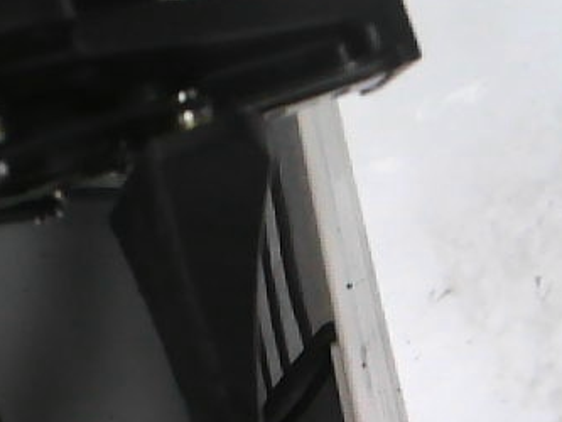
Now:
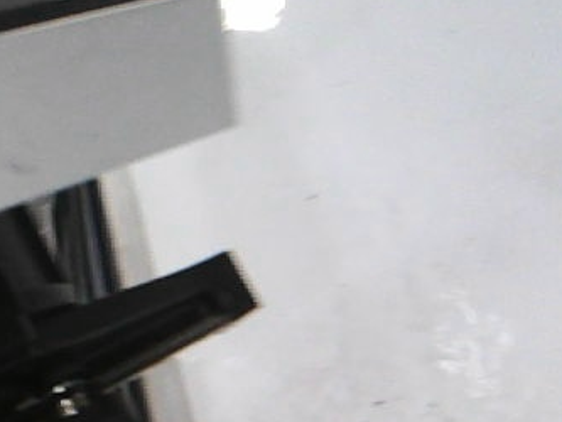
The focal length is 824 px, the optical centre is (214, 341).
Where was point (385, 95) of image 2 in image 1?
out of view
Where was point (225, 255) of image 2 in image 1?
moved
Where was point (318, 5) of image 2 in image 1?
out of view
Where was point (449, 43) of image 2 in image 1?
out of view
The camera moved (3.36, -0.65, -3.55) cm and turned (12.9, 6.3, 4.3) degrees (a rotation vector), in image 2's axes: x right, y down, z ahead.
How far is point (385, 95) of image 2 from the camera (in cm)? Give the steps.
In image 1: out of view, so can't triangulate
Depth by eye ≈ 38.7 cm
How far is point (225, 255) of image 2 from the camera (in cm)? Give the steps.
In image 1: it moved, so can't triangulate
Depth by eye ≈ 20.8 cm
